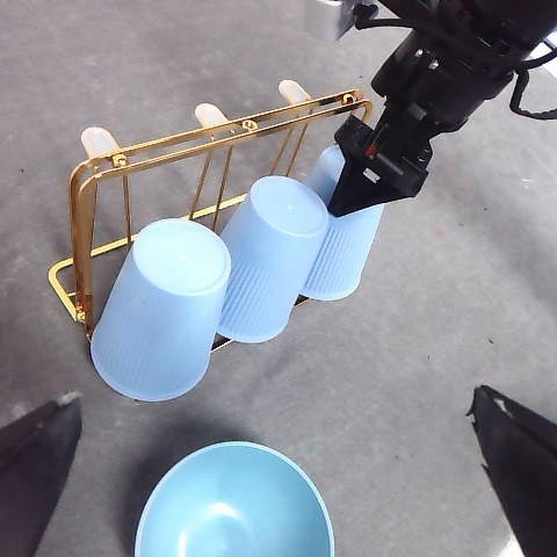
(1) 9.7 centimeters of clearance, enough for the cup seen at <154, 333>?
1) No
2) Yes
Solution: 2) Yes
